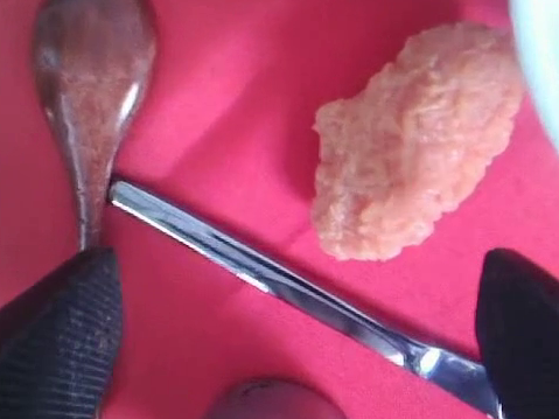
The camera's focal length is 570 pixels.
- Please give the horizontal and the vertical move that line up the jaws with the red cloth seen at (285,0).
- left by 0.4 centimetres / up by 5.1 centimetres
- Along the direction of approach, how far does the red cloth lie ahead of the tips?
- approximately 6.5 centimetres
